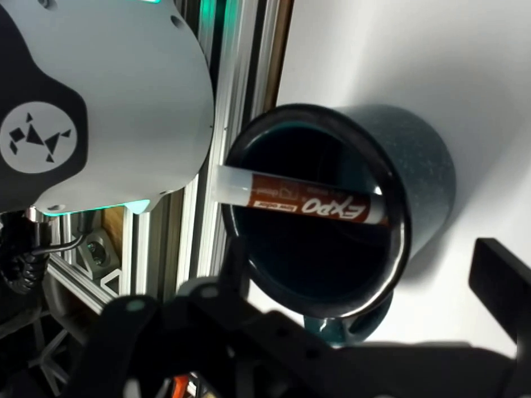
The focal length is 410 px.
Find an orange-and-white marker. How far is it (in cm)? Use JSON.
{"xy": [245, 187], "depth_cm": 19.7}
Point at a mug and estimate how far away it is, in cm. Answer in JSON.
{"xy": [325, 263], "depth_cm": 23.6}
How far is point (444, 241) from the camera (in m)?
0.25
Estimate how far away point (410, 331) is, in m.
0.28
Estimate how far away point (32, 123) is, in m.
0.20
